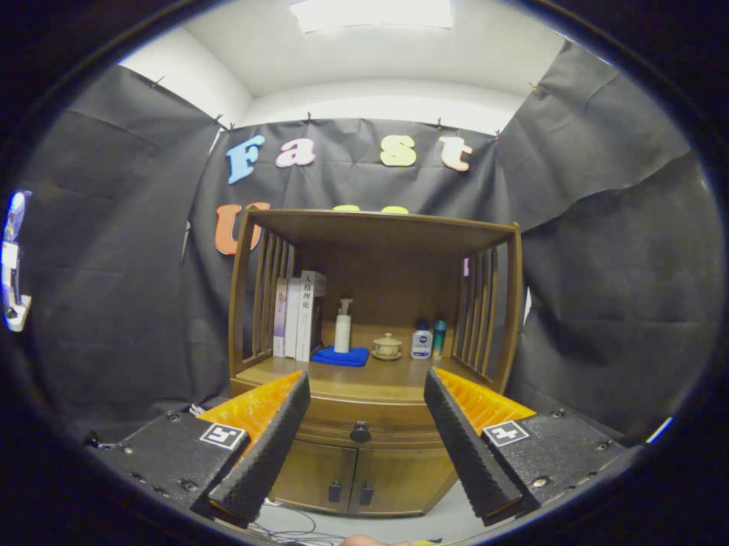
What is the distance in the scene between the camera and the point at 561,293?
700 mm

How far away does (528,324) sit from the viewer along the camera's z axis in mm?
910

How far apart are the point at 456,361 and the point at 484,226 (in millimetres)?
469

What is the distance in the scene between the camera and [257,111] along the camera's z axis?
1.51 meters

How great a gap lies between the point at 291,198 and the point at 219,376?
1.14 meters

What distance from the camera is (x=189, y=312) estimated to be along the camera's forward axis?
1.01 meters

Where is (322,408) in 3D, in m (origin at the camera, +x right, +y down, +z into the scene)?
(-0.079, 0.289, 0.383)

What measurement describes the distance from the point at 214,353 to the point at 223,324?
19.4 centimetres

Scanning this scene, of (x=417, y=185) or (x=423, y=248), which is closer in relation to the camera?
(x=423, y=248)

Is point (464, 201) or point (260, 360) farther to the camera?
point (464, 201)

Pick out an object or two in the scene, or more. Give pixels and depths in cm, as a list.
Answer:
- drawer (361, 420): 37.9 cm
- wooden cabinet (373, 364): 62.0 cm

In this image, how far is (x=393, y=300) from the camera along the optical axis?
0.76 m

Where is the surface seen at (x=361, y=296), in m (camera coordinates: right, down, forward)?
(-0.008, 0.086, 0.769)

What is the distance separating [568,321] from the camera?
0.64 meters

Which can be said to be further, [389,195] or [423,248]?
[389,195]

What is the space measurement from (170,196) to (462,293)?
4.736 feet

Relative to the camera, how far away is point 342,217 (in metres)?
0.46

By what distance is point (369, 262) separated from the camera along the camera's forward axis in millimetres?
781
